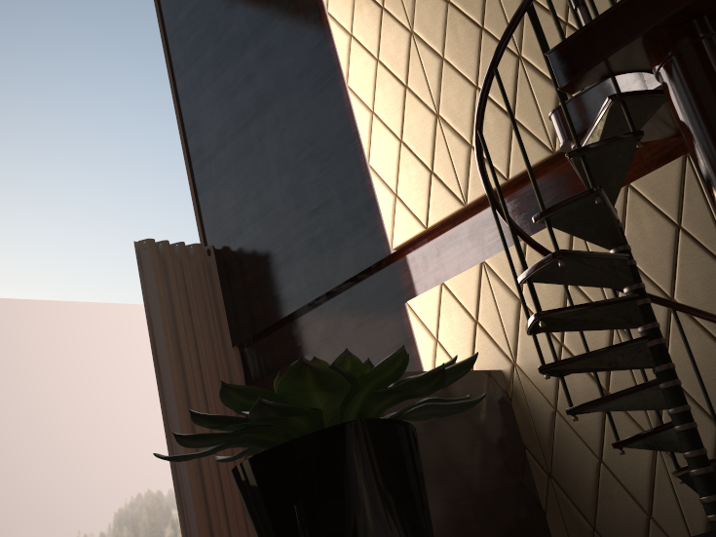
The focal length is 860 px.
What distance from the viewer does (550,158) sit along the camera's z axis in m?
4.53

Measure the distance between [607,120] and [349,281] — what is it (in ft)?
8.18

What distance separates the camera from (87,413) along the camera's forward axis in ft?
20.2

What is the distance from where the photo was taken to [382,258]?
5.35 m

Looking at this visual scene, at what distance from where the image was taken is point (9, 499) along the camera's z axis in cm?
555

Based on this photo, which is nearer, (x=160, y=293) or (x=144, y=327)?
(x=160, y=293)

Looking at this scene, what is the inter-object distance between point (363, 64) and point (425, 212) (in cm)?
113

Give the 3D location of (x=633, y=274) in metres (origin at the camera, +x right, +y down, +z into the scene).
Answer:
(1.09, 0.02, 3.51)

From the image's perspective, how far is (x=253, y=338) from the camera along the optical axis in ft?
20.7

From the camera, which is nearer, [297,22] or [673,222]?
[673,222]

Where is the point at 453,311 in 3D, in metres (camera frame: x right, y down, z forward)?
(0.53, 0.24, 4.88)

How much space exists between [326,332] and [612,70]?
3.02 metres

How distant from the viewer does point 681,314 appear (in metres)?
3.96

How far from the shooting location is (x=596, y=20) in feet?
10.4

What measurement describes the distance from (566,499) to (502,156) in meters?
1.80

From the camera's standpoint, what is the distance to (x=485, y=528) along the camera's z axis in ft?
13.3

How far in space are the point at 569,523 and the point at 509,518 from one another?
318 millimetres

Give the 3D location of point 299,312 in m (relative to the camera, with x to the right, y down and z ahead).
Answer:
(-0.41, 0.30, 5.96)

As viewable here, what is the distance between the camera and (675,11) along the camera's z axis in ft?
9.68

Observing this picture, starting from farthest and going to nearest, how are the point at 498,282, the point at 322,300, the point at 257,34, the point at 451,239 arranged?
1. the point at 257,34
2. the point at 322,300
3. the point at 451,239
4. the point at 498,282

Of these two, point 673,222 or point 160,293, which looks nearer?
point 673,222

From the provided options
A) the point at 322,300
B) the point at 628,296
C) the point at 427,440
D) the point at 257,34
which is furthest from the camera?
the point at 257,34

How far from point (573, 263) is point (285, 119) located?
3.25 m
